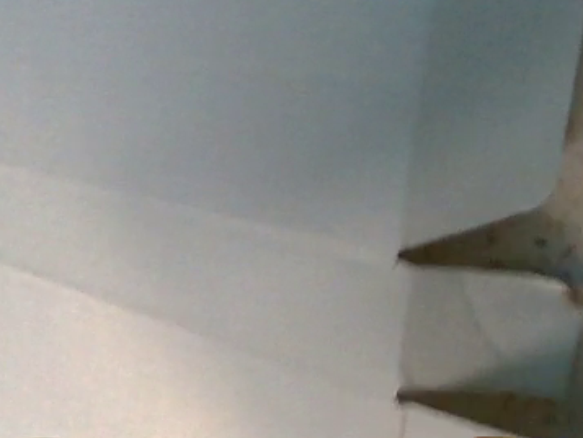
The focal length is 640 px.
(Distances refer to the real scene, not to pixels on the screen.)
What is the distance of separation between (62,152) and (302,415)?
10.0cm

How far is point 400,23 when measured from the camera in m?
0.132

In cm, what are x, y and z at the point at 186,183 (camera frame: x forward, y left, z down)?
(16.1, 2.6, -0.9)

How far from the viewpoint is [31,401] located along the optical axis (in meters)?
0.208

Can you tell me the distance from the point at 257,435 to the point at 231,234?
0.172 ft

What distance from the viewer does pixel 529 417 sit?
0.135 metres

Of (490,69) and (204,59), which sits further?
(204,59)

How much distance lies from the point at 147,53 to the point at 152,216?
4.2 cm

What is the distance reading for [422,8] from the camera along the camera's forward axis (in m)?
0.129

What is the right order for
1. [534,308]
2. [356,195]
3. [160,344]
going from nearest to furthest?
1. [534,308]
2. [356,195]
3. [160,344]

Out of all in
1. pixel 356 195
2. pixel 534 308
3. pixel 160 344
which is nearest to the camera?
pixel 534 308

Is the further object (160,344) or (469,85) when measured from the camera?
(160,344)

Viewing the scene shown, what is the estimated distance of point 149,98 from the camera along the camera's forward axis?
0.162 meters

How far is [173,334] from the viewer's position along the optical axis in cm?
17.0

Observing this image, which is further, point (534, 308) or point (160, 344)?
point (160, 344)

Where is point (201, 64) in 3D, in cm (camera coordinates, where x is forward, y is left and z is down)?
(15.4, 2.2, -3.7)

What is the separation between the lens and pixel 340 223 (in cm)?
14.7

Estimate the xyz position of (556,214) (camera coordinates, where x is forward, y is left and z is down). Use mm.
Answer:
(123, -50, -1)

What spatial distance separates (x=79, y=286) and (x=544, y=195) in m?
0.131

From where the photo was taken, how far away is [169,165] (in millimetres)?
163

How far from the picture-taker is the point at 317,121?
5.70 inches

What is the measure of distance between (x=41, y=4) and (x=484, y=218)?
134 millimetres

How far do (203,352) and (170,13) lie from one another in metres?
0.086
